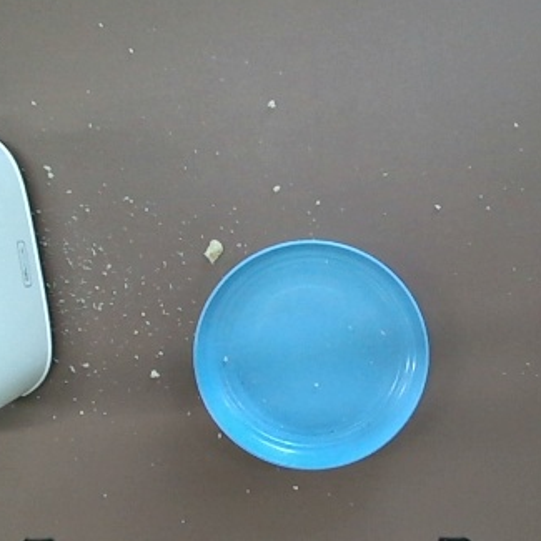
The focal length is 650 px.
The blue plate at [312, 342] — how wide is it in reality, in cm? Roughly 20 centimeters.
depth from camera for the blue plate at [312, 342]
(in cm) Roughly 56 centimeters.
